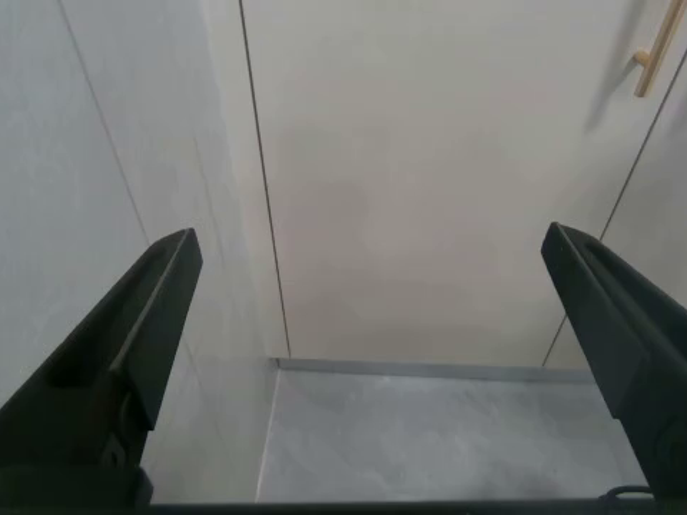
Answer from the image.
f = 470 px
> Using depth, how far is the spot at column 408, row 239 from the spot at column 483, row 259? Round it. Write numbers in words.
ten centimetres
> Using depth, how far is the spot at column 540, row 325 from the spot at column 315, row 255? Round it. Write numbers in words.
thirty-four centimetres
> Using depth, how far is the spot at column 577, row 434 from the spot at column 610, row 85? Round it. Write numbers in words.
fifty-seven centimetres
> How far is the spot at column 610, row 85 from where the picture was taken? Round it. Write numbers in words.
forty-four centimetres
